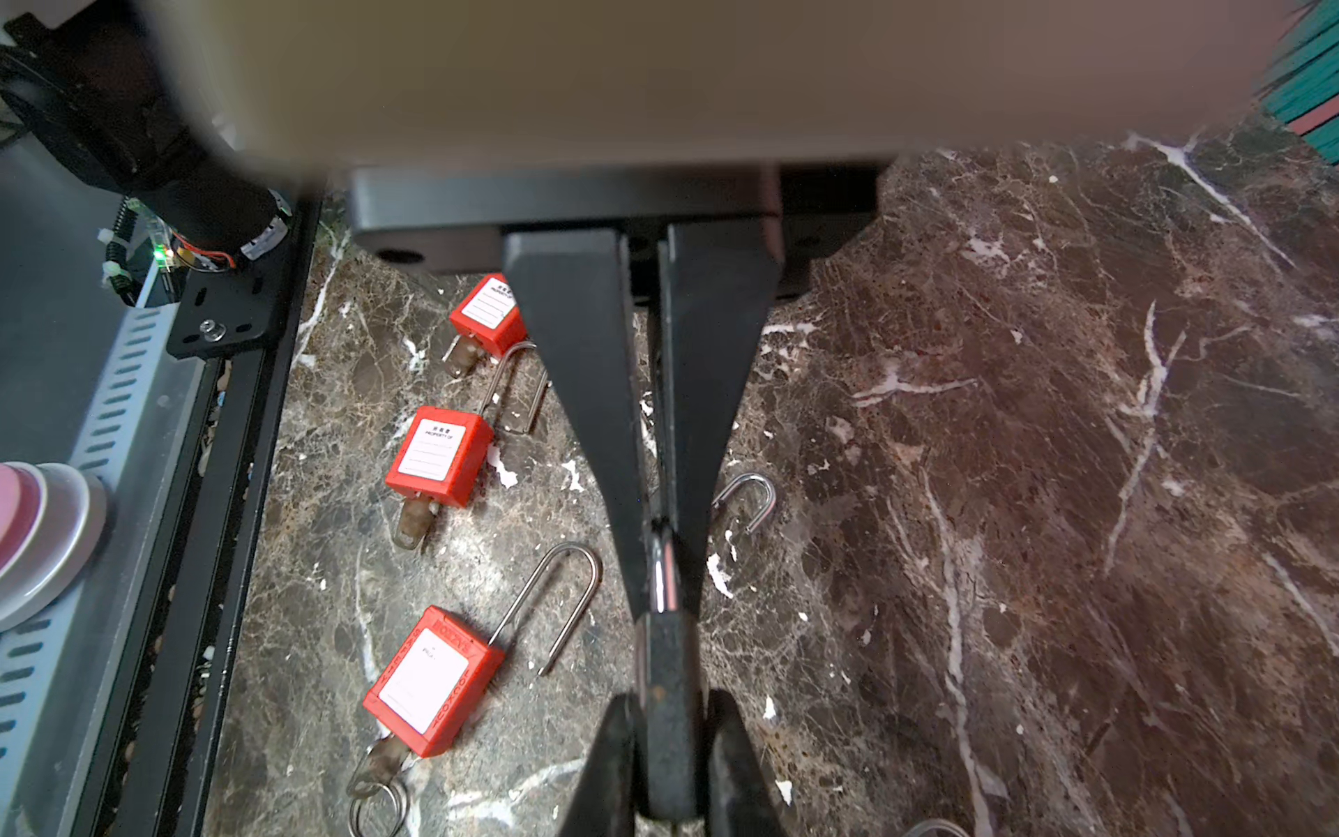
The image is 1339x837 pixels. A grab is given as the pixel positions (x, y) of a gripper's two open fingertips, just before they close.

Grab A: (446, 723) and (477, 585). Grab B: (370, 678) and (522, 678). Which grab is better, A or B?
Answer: B

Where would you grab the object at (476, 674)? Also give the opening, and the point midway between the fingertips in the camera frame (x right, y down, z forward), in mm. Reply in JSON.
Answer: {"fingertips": [[400, 640], [493, 717]], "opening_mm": 60, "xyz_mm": [-103, 108, 222]}

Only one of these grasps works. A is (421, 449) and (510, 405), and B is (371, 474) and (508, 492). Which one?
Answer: B

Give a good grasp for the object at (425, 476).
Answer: [[378, 457], [510, 493]]

